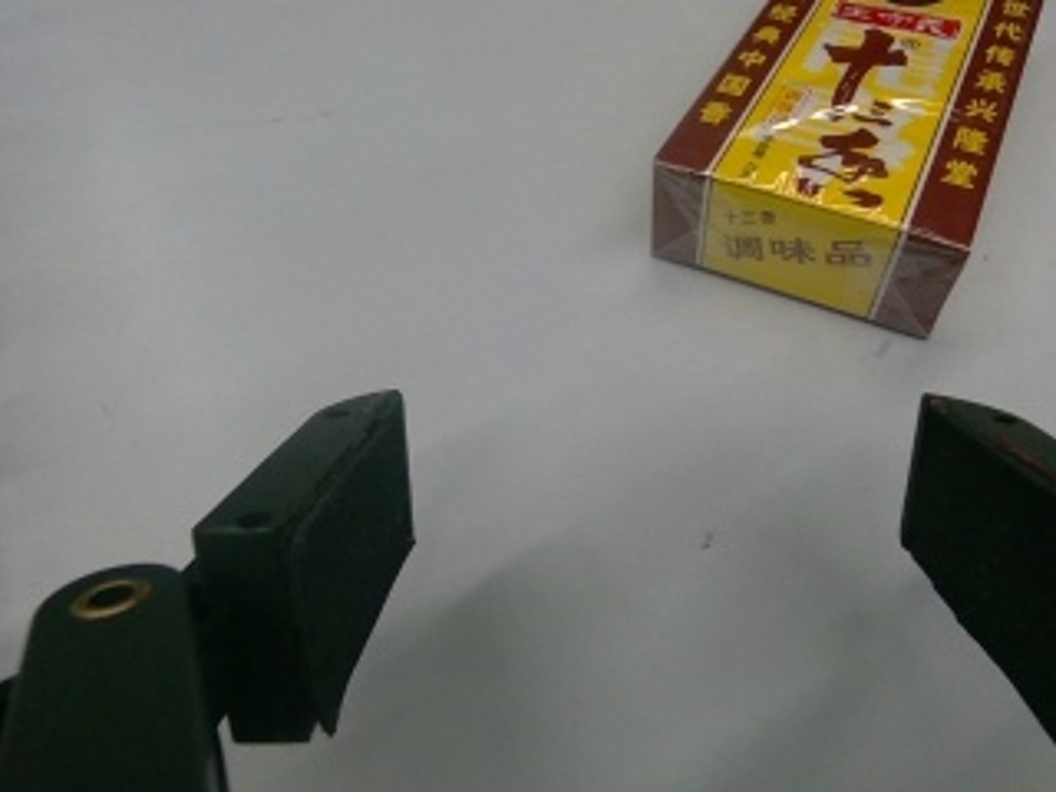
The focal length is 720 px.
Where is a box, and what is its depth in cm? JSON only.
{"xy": [833, 146], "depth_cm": 13.5}
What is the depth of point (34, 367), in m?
0.144
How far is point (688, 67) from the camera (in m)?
0.197
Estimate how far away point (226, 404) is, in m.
0.137
